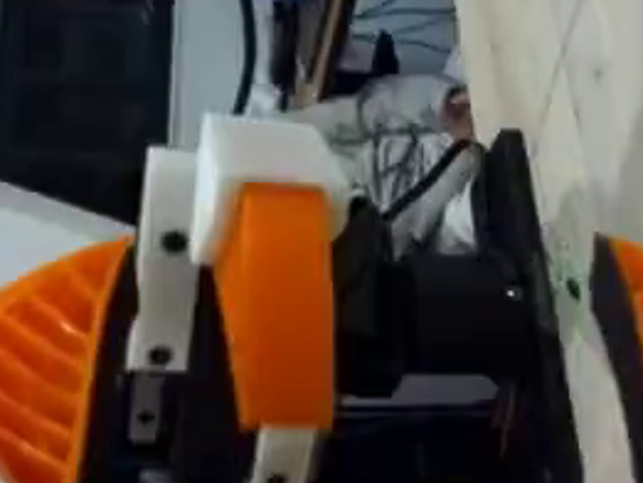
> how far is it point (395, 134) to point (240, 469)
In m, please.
1.397
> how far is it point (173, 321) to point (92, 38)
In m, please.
2.892
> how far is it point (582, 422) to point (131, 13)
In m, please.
2.847
